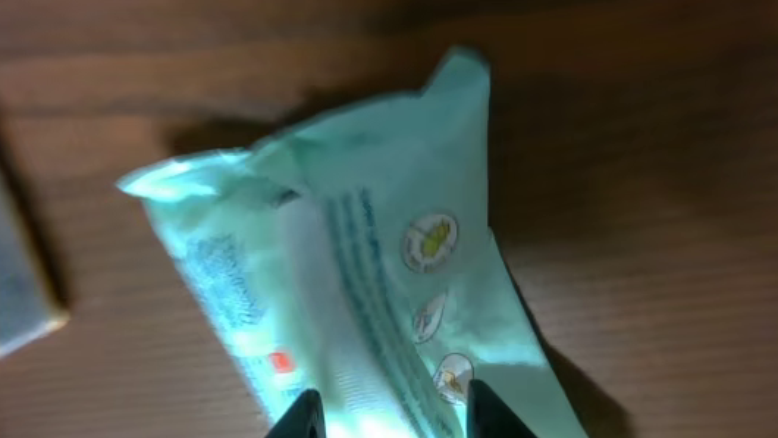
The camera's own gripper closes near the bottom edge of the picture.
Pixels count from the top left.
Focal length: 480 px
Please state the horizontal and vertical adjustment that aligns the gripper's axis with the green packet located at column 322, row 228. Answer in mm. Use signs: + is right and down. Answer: [-13, -32]
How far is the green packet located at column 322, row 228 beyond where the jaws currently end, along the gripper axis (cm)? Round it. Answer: 3
